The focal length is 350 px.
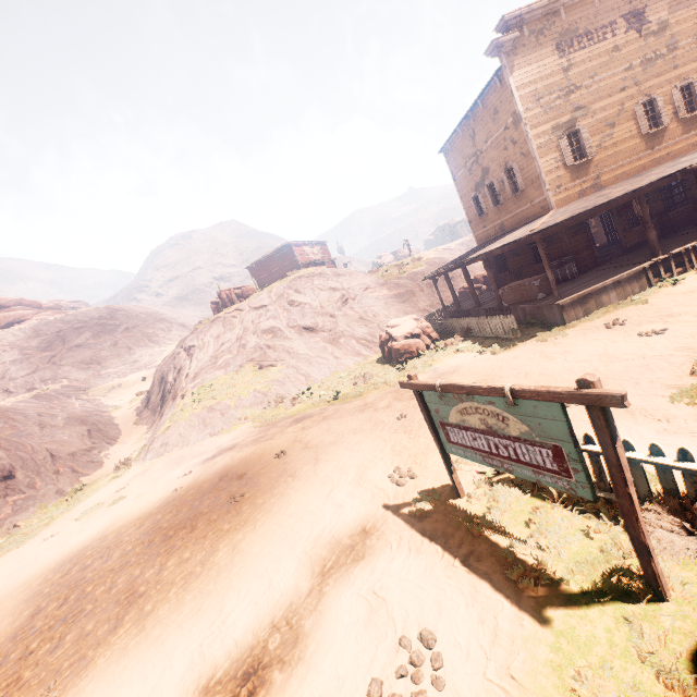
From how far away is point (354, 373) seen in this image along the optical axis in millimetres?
21031

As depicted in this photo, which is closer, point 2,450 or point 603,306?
point 603,306

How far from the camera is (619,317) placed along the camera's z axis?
11.6 meters

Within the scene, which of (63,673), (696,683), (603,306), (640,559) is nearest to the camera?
(696,683)

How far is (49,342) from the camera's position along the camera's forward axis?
48.6 m

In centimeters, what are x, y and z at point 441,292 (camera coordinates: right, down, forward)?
(899, -542, 3366)

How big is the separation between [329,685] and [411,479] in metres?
3.89

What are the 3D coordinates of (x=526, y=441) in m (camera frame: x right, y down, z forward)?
(2.07, 1.08, 4.04)

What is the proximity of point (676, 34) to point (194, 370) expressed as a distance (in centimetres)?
3360

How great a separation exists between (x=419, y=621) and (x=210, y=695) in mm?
2820

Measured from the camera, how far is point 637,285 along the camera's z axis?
1305 cm

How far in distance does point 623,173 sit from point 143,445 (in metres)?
30.7

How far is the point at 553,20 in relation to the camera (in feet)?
51.9

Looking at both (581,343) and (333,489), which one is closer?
(333,489)

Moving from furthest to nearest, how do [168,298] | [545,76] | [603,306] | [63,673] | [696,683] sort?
[168,298], [545,76], [603,306], [63,673], [696,683]

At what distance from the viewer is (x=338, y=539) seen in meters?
6.39

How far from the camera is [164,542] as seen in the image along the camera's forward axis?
9297 mm

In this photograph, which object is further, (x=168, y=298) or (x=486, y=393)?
(x=168, y=298)

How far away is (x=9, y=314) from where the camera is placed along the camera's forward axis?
168ft

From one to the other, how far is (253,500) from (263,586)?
3762 mm

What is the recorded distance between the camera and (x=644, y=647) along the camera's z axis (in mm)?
3115

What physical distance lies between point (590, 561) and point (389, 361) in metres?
15.4

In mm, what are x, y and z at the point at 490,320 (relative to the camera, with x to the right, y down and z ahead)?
(6238, -1219, 15297)
